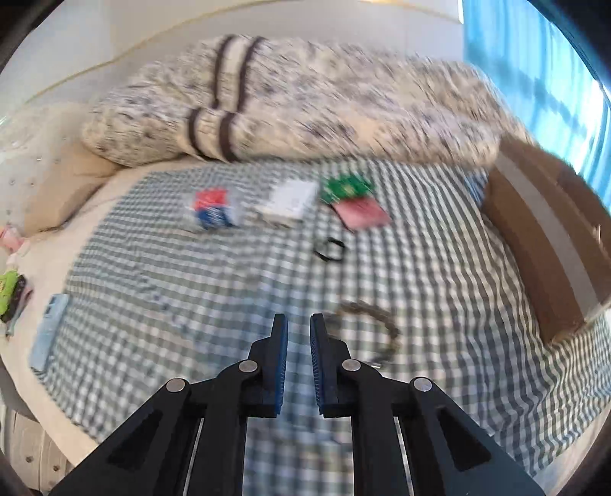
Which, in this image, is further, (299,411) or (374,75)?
(374,75)

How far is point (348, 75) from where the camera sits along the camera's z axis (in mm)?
526

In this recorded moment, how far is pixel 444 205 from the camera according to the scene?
33.5cm

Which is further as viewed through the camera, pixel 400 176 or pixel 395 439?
pixel 400 176

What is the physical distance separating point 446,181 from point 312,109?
34.1cm

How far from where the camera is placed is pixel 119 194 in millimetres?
488

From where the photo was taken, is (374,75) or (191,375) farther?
(374,75)

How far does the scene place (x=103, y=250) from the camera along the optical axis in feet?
1.074

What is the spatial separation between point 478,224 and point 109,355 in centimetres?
55.6

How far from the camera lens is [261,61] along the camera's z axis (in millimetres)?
535

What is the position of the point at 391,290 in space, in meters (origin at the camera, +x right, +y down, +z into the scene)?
(0.105, 0.032, 0.246)

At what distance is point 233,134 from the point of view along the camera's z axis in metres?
0.438

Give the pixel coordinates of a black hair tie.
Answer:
(329, 250)

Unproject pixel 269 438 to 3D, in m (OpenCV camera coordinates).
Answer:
(-0.023, 0.151, 0.158)

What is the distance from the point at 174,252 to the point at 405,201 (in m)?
0.373

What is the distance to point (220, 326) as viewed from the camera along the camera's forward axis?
0.782 feet

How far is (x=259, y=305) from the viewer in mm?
250

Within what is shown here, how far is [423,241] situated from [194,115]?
0.544 meters
